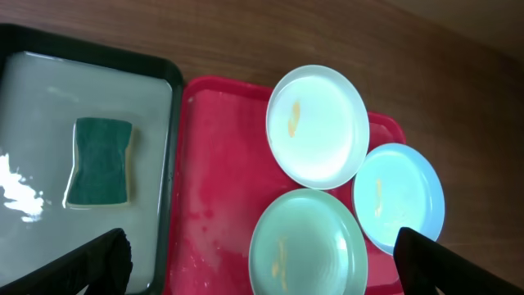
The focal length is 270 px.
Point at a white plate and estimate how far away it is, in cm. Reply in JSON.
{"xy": [317, 122], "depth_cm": 42.3}
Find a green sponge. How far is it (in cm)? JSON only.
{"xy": [99, 188], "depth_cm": 26.7}
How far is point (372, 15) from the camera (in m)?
0.55
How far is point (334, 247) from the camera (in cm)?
38.9
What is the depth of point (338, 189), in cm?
41.9
